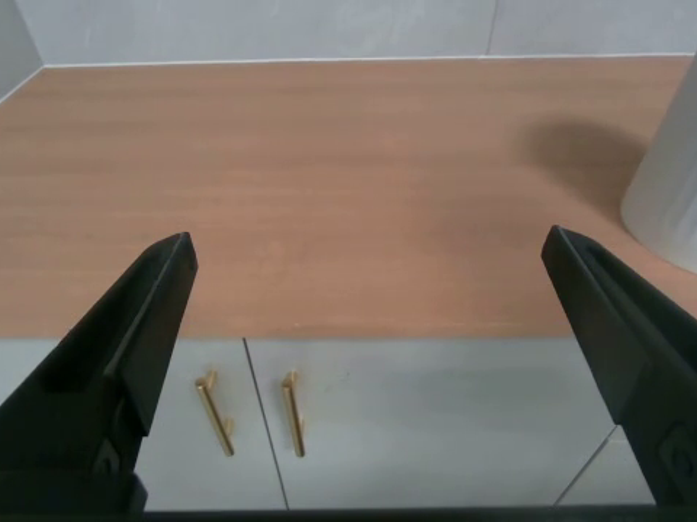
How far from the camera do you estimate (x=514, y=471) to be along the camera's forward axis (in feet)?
2.051

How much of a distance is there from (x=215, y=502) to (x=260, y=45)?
0.742 meters

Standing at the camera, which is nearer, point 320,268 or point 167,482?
point 320,268

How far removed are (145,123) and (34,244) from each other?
0.823 feet

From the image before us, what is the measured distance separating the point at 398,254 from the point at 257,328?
0.494ft

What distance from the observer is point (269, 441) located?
1.761 feet

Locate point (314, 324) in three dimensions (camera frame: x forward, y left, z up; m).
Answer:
(0.388, 0.029, -0.051)

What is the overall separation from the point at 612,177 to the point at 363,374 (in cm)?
36.8

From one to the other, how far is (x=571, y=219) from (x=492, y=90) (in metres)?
0.317

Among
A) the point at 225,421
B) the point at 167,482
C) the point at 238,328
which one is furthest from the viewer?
the point at 167,482

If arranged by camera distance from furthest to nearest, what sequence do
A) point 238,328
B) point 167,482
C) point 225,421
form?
1. point 167,482
2. point 225,421
3. point 238,328

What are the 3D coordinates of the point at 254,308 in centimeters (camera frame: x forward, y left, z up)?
(39.9, 8.0, -4.0)

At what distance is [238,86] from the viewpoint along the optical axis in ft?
2.402

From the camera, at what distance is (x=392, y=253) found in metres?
0.451

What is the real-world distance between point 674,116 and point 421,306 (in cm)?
25.6

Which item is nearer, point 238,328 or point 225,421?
point 238,328

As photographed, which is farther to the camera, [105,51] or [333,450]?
[105,51]

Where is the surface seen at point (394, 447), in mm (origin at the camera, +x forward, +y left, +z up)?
(555, -52, -219)

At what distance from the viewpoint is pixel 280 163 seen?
0.568 meters

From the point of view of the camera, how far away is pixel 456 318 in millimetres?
394

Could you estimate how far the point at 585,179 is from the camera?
0.546 m

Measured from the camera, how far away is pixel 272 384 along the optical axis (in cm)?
43.6

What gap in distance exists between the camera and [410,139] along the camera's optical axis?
0.609 metres
